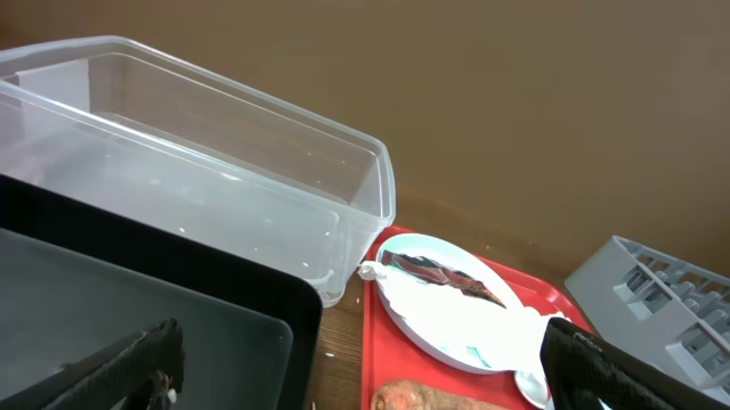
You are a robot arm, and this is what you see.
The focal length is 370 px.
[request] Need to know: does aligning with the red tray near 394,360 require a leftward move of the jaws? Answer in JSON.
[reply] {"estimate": false}
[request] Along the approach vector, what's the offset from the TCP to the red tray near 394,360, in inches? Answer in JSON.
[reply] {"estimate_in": 6.0}
